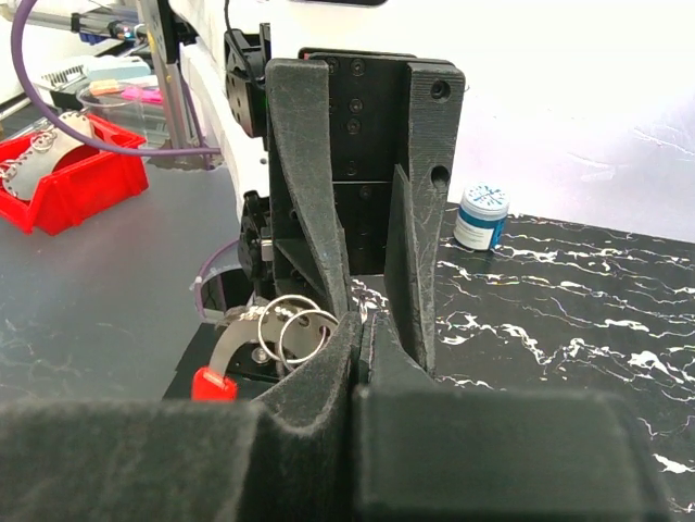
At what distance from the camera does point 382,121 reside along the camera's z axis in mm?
189

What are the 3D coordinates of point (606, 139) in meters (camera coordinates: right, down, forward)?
(0.371, -0.174, 0.642)

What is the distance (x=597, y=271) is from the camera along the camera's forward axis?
607mm

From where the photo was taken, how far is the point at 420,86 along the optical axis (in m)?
0.175

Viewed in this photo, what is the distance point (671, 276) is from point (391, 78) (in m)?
0.608

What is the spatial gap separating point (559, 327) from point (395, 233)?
41.4cm

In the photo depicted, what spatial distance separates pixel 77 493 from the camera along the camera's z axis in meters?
0.031

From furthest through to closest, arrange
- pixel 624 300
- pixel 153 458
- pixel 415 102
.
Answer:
1. pixel 624 300
2. pixel 415 102
3. pixel 153 458

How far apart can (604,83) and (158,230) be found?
2.044 feet

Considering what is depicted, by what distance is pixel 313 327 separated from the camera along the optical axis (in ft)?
0.506

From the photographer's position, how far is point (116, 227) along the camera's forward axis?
0.639m

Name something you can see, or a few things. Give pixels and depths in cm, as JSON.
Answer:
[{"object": "red bin", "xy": [59, 179], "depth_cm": 59.2}]

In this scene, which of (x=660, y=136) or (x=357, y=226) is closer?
(x=357, y=226)

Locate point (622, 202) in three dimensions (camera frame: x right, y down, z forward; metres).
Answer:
(0.427, -0.090, 0.692)

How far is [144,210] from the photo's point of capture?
67.2 cm

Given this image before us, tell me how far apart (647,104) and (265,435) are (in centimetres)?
73.4

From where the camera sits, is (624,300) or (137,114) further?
(137,114)

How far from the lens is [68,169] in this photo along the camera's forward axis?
0.601 meters
